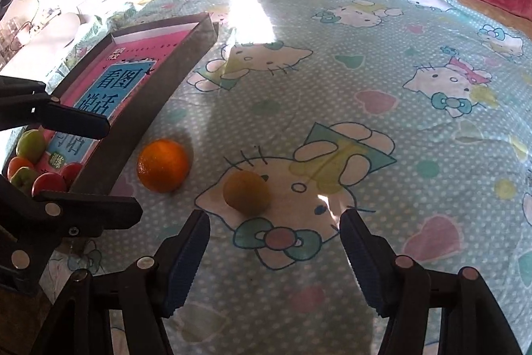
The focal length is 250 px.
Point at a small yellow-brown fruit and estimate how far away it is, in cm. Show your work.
Position in the image: (246, 191)
Endpoints: (226, 178), (269, 206)
Apparent size = sqrt((269 - 226)**2 + (206 - 178)**2) = 51 px
Physical size ~ 3.1 cm
Depth = focal length * physical size / apparent size = 250 * 3.1 / 51 = 15.2 cm
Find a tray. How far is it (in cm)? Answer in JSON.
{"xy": [151, 93], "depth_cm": 20.5}
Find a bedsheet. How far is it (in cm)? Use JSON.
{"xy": [417, 69], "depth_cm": 20.6}
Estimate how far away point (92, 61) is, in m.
0.305
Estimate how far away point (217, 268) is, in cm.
12.8
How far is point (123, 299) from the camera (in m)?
0.053
